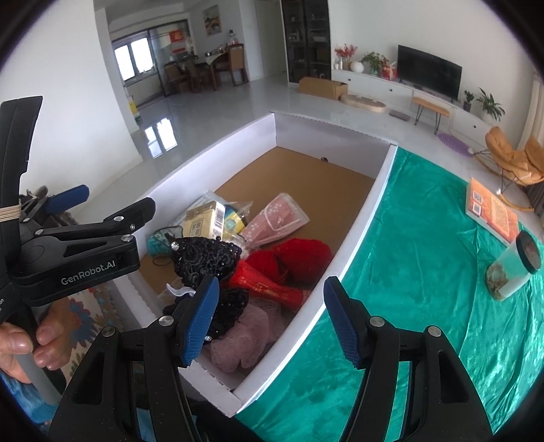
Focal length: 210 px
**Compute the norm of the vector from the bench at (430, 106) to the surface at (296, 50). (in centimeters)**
Close to 211.2 cm.

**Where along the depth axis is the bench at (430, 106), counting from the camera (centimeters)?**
Close to 152.7 cm.

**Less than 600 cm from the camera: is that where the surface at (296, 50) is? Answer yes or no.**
Yes.

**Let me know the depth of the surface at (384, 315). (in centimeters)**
It's about 22.5 cm away.

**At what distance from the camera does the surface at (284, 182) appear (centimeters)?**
Its depth is about 40.7 cm.

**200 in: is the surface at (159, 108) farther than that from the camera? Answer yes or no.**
No.

